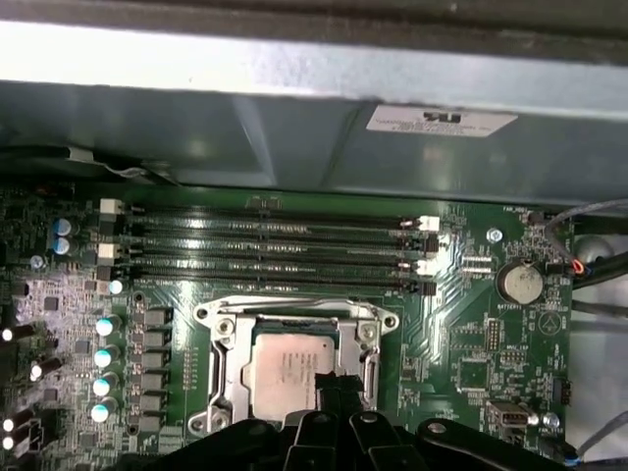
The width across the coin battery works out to 0.9 inches.
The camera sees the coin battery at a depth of 7.6 inches.
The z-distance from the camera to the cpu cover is 7.4 inches.
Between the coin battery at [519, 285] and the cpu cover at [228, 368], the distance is 5.9 inches.
